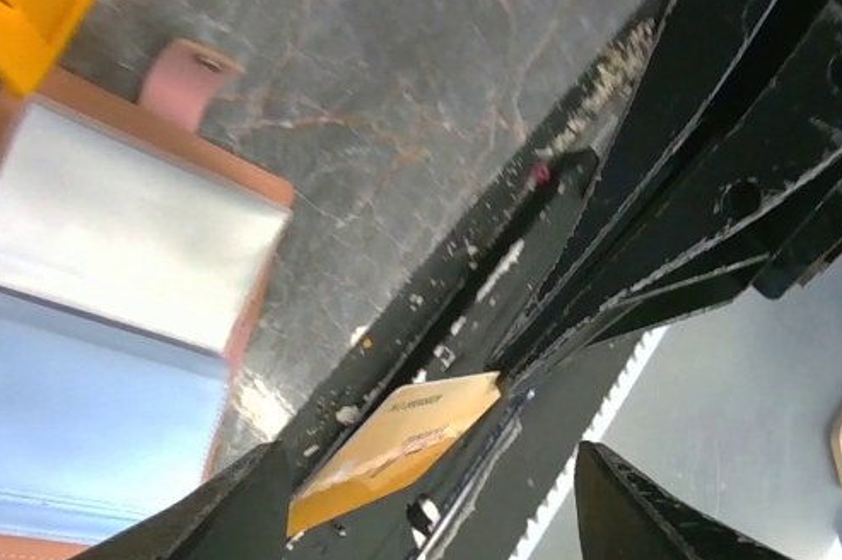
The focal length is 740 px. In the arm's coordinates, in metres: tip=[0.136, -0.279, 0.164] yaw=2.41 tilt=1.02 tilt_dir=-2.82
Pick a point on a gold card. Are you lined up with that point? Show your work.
Gold card: at (431, 410)
Where the gripper would land if it went straight down: (381, 442)
Error right in the picture ≈ 0.019 m
Error up in the picture ≈ 0.005 m
Picture right, in the arm's axes = (cos(yaw), sin(yaw)) = (cos(2.41), sin(2.41)) = (-0.744, 0.668)
Picture up, in the arm's axes = (-sin(yaw), cos(yaw)) = (-0.668, -0.744)
Move = error right × picture right + error up × picture up = 0.019 × (-0.744, 0.668) + 0.005 × (-0.668, -0.744) = (-0.017, 0.009) m
Goal = tip + move = (0.136, -0.279) + (-0.017, 0.009) = (0.119, -0.270) m
Length of the move = √((-0.017)² + 0.009²) = 0.019 m
Lined up (within 0.02 m)? 0.019 < 0.02, so yes
